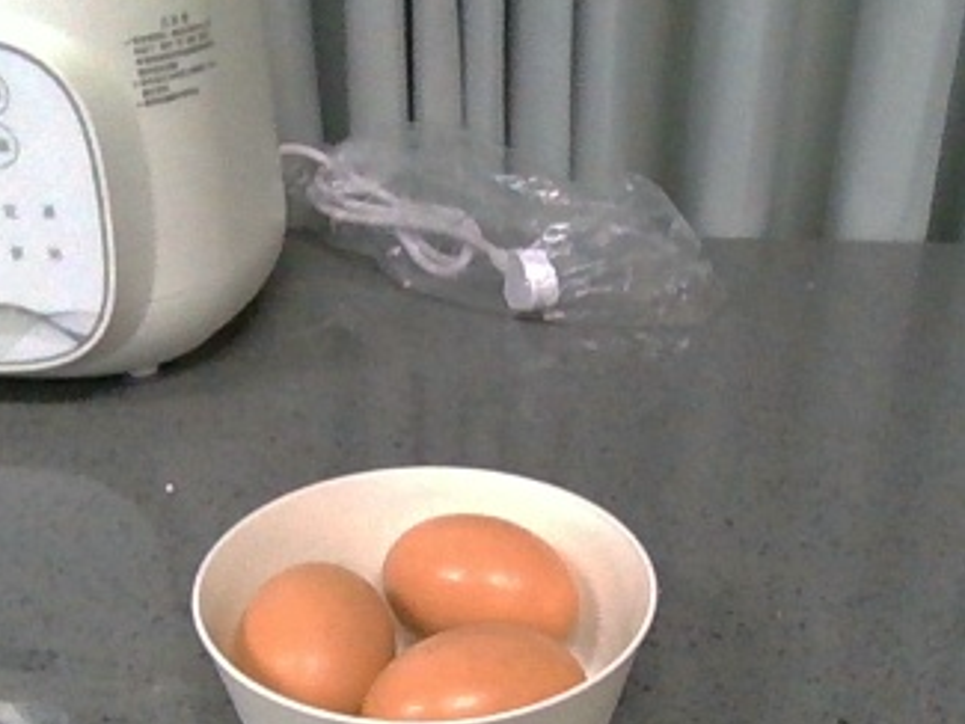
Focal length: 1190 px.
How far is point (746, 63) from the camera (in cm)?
68.4
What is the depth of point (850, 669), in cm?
35.1
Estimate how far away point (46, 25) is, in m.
0.43
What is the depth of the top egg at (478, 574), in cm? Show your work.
True size ~ 5.3 cm
Edge pixels: (384, 571), (573, 579)
Size in pixels = sqrt((573 - 384)**2 + (579 - 571)**2) = 189 px
Distance from the camera = focal length * true size / size in pixels = 1190 * 5.3 / 189 = 33.4 cm
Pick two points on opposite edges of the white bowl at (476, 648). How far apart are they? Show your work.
True size ~ 10.9 cm
Edge pixels: (206, 648), (636, 648)
Size in pixels = 636 - 206 = 430 px
